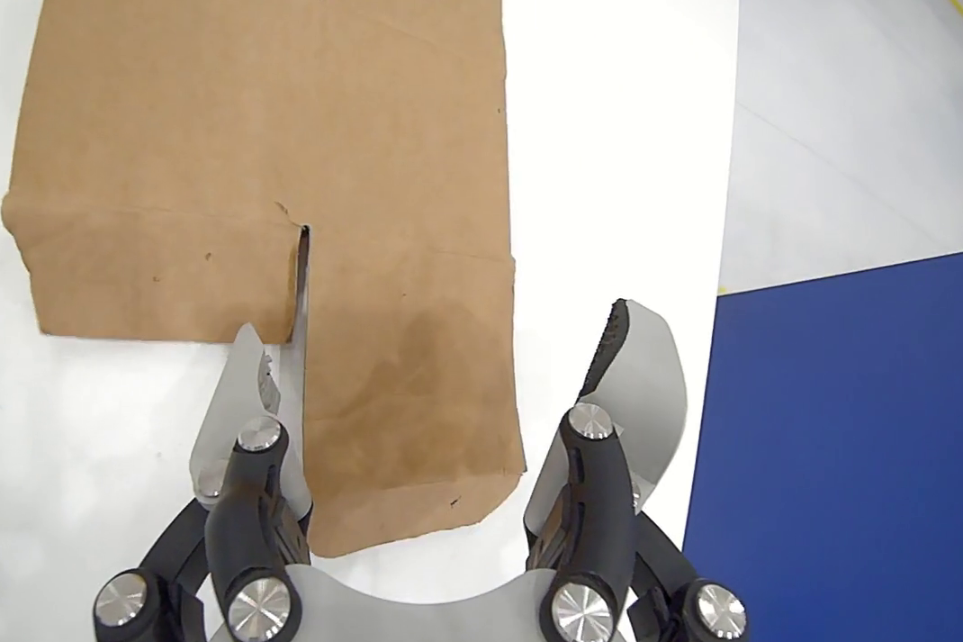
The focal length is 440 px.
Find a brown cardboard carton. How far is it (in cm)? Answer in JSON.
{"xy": [202, 110], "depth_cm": 14.6}
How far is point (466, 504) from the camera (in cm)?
16.6
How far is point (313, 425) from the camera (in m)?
0.147
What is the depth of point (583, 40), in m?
0.220
